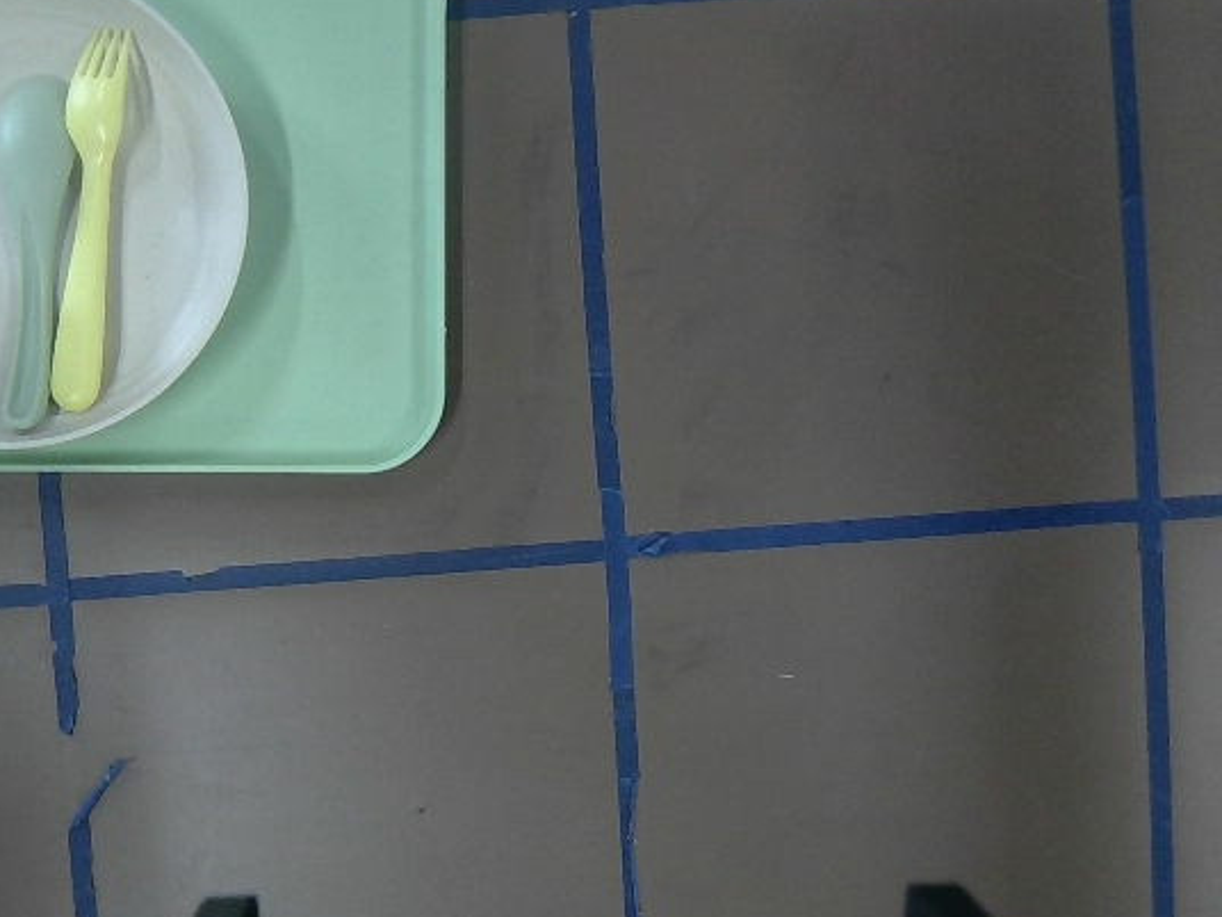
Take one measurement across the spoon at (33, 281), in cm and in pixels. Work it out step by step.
Physical size: about 14.9 cm
Edges: (33, 78), (33, 427)
Size in the image = 427 - 78 = 349 px
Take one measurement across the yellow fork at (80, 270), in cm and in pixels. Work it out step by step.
Physical size: about 15.9 cm
Edges: (67, 408), (103, 31)
Size in the image = sqrt((103 - 67)^2 + (408 - 31)^2) = 379 px
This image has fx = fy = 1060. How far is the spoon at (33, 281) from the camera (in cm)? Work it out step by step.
Distance from the camera = focal length * physical size / size in the image = 1060 * 14.9 / 349 = 45.3 cm
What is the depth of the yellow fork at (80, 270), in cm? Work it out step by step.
Distance from the camera = focal length * physical size / size in the image = 1060 * 15.9 / 379 = 44.5 cm
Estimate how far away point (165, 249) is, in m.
0.46
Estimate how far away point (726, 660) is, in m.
0.48
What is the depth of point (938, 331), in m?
0.47
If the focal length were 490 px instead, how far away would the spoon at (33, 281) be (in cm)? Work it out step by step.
Distance from the camera = focal length * physical size / size in the image = 490 * 14.9 / 349 = 20.9 cm
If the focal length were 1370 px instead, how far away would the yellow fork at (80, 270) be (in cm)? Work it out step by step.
Distance from the camera = focal length * physical size / size in the image = 1370 * 15.9 / 379 = 57.5 cm
